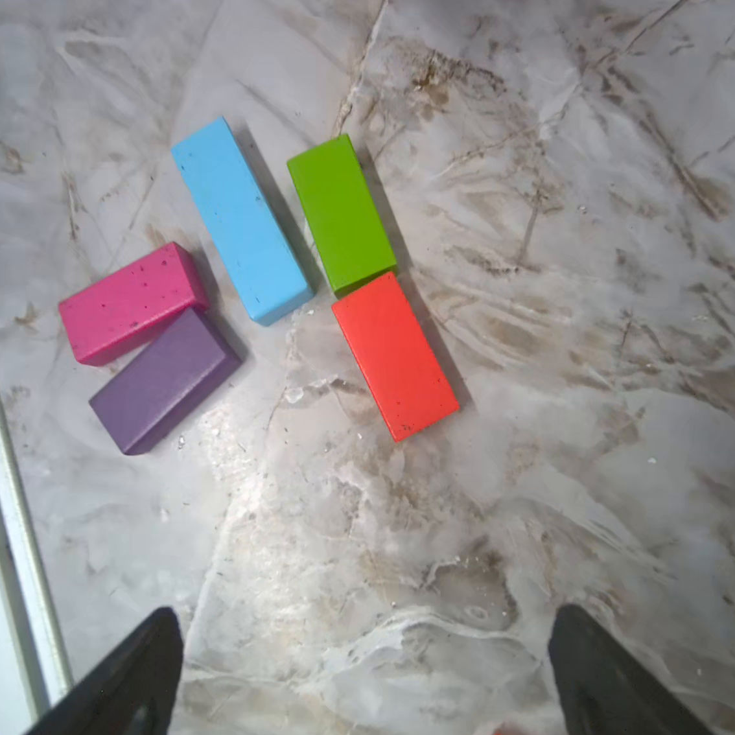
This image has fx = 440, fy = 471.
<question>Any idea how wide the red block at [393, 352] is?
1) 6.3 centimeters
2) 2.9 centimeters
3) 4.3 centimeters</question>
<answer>2) 2.9 centimeters</answer>
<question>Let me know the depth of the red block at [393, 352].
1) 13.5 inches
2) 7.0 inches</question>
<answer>2) 7.0 inches</answer>
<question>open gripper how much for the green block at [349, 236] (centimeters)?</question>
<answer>2.9 centimeters</answer>
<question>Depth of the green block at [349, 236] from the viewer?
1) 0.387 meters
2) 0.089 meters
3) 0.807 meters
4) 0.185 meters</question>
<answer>4) 0.185 meters</answer>
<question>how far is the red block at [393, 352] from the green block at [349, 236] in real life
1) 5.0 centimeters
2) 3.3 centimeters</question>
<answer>1) 5.0 centimeters</answer>
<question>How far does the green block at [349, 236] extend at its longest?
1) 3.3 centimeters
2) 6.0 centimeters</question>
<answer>2) 6.0 centimeters</answer>
